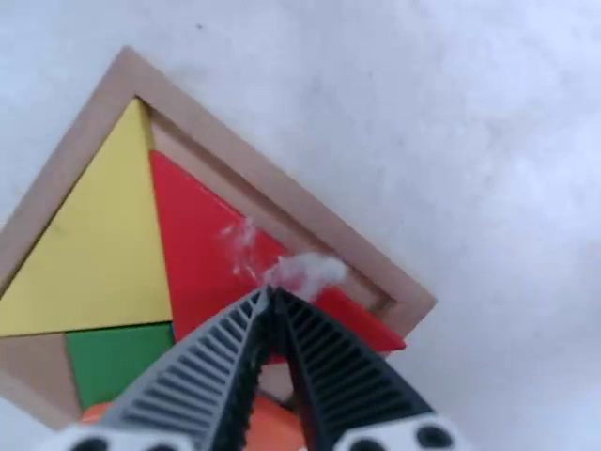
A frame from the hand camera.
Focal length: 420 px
Quick one: pixel <330, 365> or pixel <461, 276>, which is farther out from the camera? pixel <461, 276>
In this photo, does pixel <157, 61> lie less than 200 millimetres from the point the shot was taken from? Write 1 for yes and 0 for no. 1
How far from the camera would you say pixel <397, 256> is? Answer in mm. A rough figure will do. Say it as you would aloud. one hundred thirty-six millimetres
